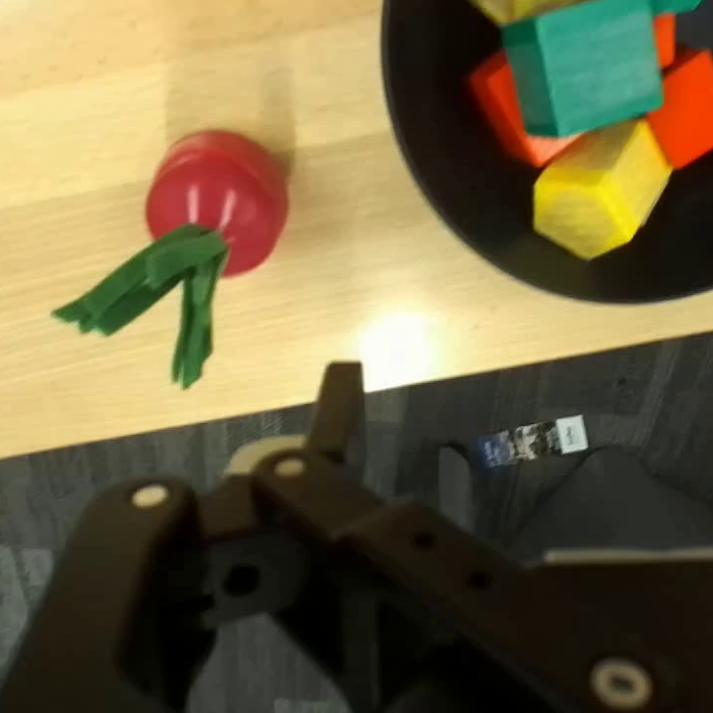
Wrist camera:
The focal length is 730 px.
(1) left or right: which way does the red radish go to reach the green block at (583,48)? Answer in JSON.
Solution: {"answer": "right"}
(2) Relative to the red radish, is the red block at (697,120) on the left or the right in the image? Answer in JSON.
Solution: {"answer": "right"}
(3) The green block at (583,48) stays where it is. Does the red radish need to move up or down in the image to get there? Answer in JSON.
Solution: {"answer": "up"}
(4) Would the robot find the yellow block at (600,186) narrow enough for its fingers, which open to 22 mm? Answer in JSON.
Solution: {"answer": false}
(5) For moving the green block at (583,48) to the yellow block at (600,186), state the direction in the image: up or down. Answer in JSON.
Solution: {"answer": "down"}
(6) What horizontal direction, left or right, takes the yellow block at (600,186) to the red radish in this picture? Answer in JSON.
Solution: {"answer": "left"}
